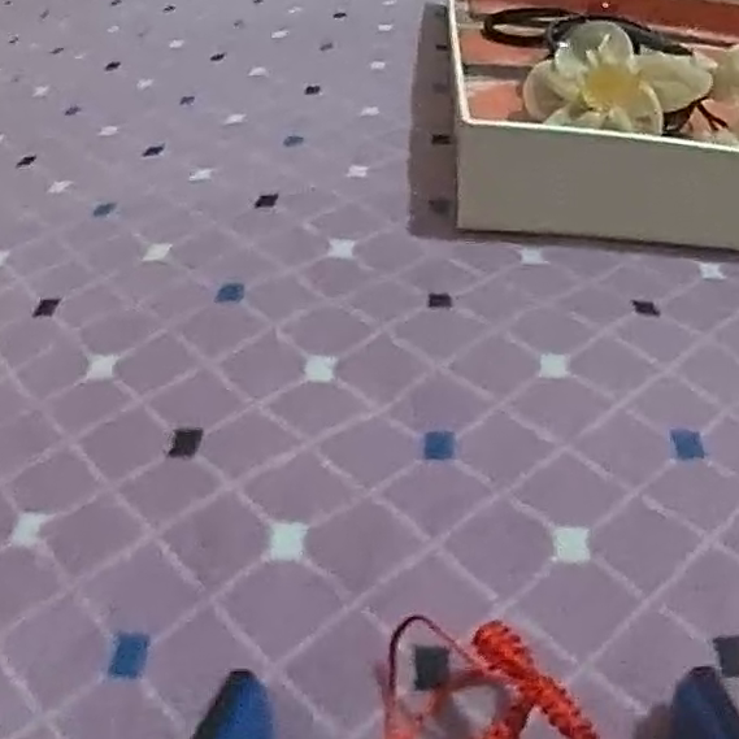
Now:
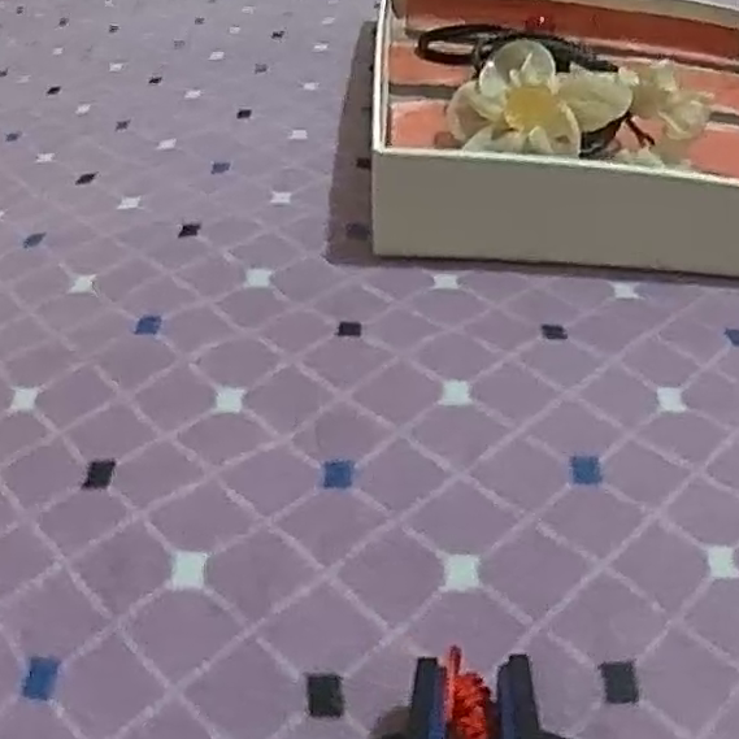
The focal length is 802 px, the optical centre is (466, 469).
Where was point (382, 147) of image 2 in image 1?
[469, 119]
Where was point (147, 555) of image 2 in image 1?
[241, 526]
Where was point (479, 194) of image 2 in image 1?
[569, 167]
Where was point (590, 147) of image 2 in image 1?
[670, 127]
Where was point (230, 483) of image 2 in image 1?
[326, 453]
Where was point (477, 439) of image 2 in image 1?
[578, 412]
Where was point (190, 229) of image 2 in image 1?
[267, 200]
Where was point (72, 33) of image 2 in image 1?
[126, 12]
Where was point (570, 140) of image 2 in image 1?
[652, 120]
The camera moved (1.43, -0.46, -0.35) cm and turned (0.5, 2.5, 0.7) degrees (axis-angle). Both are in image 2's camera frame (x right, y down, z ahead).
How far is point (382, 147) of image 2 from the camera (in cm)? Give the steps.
In image 1: (469, 119)
Lens distortion: too large to triangulate
Depth by eye ~ 20.3 cm
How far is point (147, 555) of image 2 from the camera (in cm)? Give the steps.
In image 1: (241, 526)
Lens distortion: too large to triangulate
Depth by eye ~ 14.8 cm
